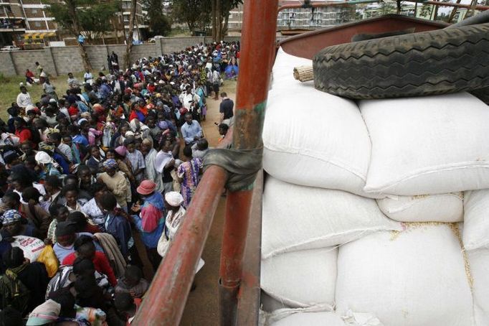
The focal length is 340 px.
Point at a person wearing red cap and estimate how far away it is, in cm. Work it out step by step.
Location: (150, 219)
Edge pixels: (147, 180), (155, 270)
Span in the image = sqrt((155 - 147)**2 + (270 - 180)**2) = 90 px
True span ~ 131.4 cm
Distance from the camera = focal length * true span / span in the image = 340 * 131.4 / 90 = 496.4 cm
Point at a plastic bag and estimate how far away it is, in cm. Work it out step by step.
Location: (49, 261)
Edge pixels: (45, 246), (53, 276)
Span in the image = sqrt((53 - 45)**2 + (276 - 246)**2) = 31 px
True span ~ 37.1 cm
Distance from the camera = focal length * true span / span in the image = 340 * 37.1 / 31 = 406.9 cm
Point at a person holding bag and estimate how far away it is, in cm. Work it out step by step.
Location: (173, 223)
Edge pixels: (172, 191), (196, 273)
Span in the image = sqrt((196 - 172)**2 + (273 - 191)**2) = 85 px
True span ~ 115.5 cm
Distance from the camera = focal length * true span / span in the image = 340 * 115.5 / 85 = 462.0 cm
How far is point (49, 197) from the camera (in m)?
5.237
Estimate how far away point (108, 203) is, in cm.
468.2
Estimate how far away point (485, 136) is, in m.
2.230
